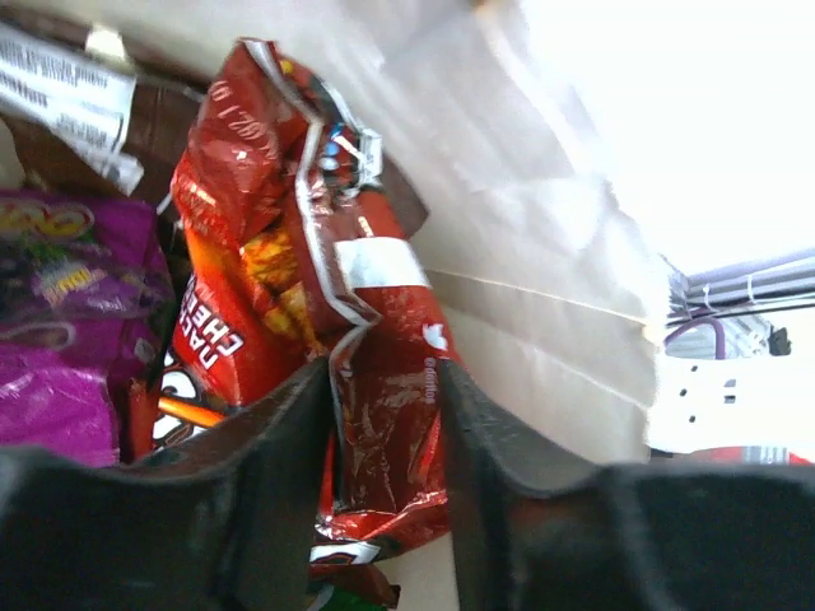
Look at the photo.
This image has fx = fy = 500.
end effector tip to the red snack packet @ (371, 331) distance (mm): 18
lens-to-purple packet @ (64, 320) distance (mm): 198
the purple packet @ (64, 320) left or right of hand: left
